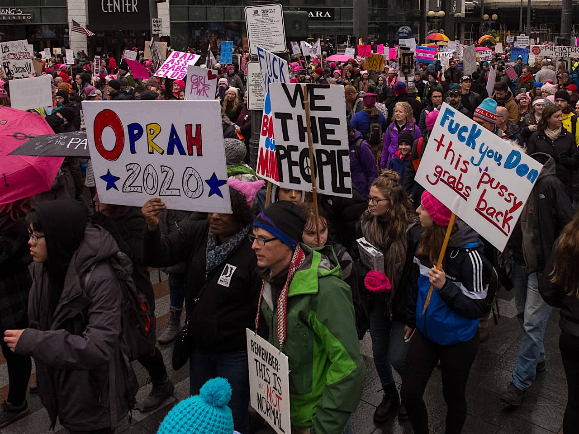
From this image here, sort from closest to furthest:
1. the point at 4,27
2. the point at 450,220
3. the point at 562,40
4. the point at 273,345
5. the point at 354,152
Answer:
the point at 273,345
the point at 450,220
the point at 354,152
the point at 562,40
the point at 4,27

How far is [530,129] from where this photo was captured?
8.66 metres

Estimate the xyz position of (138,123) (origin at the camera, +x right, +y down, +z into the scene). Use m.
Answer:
(-0.83, -0.52, 3.55)

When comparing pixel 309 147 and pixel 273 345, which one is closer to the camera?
pixel 273 345

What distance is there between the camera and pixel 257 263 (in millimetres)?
3100

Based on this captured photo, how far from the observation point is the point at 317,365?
2.84 meters

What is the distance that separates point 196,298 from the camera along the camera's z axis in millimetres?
3473

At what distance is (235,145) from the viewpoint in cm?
542

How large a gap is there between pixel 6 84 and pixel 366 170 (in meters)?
9.39

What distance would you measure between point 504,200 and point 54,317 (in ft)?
7.69

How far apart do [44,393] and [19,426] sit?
132cm

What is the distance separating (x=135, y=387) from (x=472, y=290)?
1.89 metres

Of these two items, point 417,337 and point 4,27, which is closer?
point 417,337

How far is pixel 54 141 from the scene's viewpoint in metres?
4.28

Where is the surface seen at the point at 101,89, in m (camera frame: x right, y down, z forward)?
(-5.28, -3.58, 18.00)

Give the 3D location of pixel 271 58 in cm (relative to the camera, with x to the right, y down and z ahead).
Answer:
(-15, -130, 524)

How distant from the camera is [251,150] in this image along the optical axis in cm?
694

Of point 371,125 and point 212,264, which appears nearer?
point 212,264

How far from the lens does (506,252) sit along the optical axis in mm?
5266

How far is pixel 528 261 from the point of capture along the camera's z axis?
4.40 meters

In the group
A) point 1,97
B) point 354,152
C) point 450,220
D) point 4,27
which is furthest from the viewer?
point 4,27

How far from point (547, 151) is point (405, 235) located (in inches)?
133

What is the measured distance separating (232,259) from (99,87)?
53.6ft
